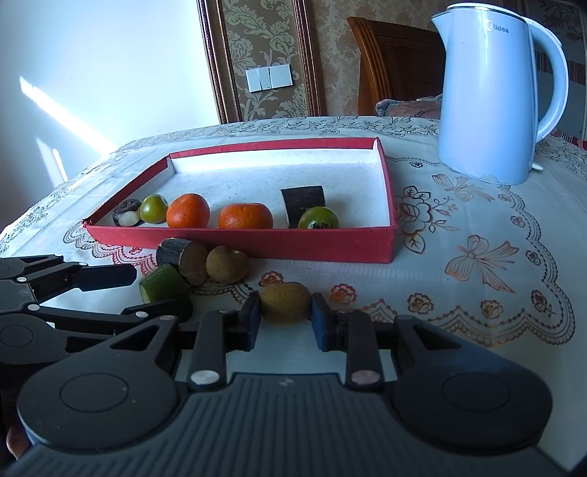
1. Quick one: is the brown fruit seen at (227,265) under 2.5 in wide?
yes
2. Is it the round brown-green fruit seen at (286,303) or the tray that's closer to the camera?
round brown-green fruit
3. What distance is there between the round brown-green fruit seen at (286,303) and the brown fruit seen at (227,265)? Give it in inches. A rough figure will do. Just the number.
3
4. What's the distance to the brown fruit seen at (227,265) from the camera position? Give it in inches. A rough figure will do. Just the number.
7
